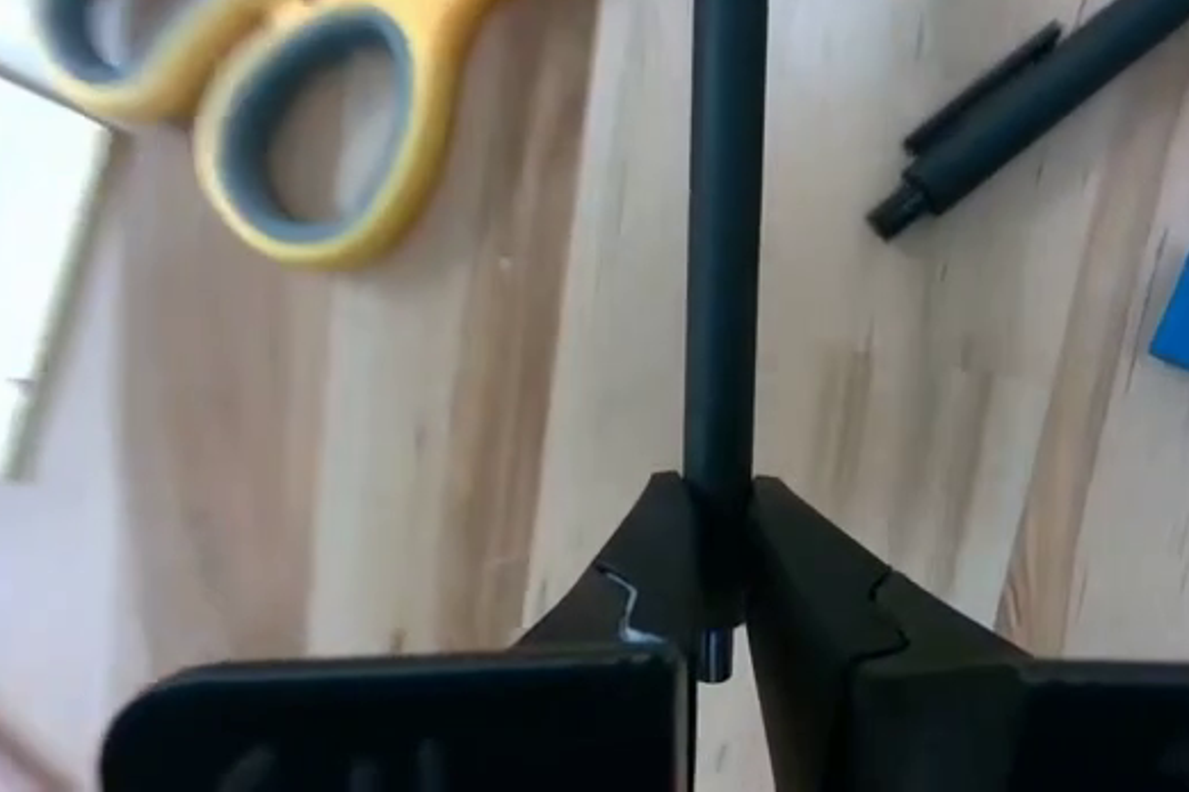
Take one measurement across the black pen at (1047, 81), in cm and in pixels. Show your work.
True span ≈ 1.3 cm
Edges: (1020, 47), (1071, 112)
Apparent span = sqrt((1071 - 1020)^2 + (112 - 47)^2) = 83 px
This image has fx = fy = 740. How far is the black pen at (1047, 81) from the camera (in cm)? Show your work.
Depth = focal length * true span / apparent span = 740 * 1.3 / 83 = 11.6 cm
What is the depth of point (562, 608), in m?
0.067
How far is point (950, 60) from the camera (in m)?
0.120
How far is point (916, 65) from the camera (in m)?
0.120
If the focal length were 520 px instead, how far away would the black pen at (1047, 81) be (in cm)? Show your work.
Depth = focal length * true span / apparent span = 520 * 1.3 / 83 = 8.1 cm
